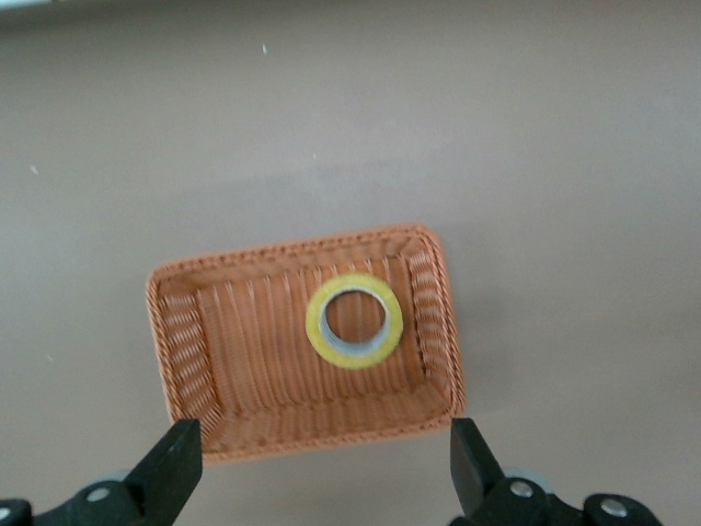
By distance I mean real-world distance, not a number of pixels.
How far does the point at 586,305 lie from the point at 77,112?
0.678m

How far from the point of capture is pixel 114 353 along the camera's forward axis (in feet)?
1.756

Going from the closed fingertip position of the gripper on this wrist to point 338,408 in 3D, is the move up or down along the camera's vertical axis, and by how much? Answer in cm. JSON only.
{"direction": "down", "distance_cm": 11.1}

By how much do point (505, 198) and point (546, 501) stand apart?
0.471 meters

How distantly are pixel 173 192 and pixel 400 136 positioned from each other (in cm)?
28.7

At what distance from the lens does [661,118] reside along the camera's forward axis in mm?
518

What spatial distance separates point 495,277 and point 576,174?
162 millimetres

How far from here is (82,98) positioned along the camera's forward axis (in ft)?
1.684

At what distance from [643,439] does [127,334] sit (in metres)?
0.679

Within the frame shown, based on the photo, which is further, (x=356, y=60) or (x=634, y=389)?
(x=634, y=389)

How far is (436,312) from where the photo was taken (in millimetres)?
487

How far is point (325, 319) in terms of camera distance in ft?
1.706

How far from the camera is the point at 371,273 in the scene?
52.6cm

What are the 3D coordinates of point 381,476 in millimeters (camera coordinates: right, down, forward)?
(36, 270, 547)

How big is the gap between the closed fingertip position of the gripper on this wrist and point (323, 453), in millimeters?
419

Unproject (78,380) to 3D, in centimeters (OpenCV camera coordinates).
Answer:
(-35.3, 14.5, 53.8)

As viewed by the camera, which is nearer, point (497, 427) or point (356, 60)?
point (356, 60)

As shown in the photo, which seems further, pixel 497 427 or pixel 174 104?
pixel 497 427

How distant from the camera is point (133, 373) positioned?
21.13 inches

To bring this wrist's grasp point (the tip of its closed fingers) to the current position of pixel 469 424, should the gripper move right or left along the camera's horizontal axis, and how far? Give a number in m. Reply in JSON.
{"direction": "right", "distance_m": 0.049}

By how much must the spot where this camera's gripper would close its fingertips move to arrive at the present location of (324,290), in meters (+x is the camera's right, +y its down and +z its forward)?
(-0.023, -0.036, 0.321)

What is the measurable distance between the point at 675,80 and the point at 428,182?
324 millimetres

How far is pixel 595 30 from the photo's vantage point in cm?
50.9

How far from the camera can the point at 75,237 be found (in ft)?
1.725

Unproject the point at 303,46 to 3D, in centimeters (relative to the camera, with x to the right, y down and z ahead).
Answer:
(-6.0, -26.7, 51.0)
